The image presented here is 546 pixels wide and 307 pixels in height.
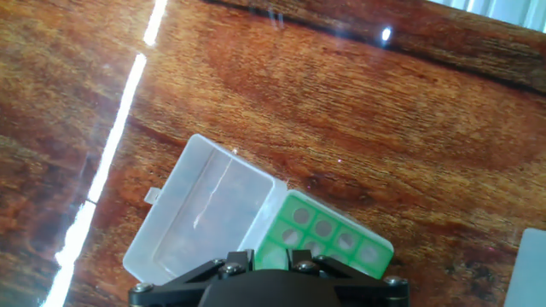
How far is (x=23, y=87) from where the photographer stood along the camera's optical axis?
0.427 m

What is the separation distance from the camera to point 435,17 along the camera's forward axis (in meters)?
0.398

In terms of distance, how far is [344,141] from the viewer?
39.9 cm

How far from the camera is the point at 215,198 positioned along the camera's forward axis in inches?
15.93

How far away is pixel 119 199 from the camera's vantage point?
1.358ft

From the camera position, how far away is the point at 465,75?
39.3 cm

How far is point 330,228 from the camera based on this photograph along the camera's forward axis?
0.873 feet

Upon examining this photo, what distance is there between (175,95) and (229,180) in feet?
0.357

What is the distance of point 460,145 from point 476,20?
5.10 inches

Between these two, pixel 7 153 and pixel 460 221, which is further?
pixel 7 153

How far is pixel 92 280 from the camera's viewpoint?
1.354 feet

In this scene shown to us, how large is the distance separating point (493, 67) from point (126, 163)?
39.4cm

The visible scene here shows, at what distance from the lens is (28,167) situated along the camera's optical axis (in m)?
0.423

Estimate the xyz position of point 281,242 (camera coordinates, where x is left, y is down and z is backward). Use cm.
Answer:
(-0.4, 6.4, -26.8)

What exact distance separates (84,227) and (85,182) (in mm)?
47

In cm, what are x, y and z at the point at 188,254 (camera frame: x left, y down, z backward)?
(9.1, 10.9, -40.5)

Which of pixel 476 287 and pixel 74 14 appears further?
pixel 74 14

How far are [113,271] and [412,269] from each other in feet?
1.021

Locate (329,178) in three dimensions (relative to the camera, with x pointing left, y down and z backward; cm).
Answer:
(-5.6, 3.0, -39.9)

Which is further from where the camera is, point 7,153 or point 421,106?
point 7,153

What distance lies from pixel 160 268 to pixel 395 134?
11.09 inches
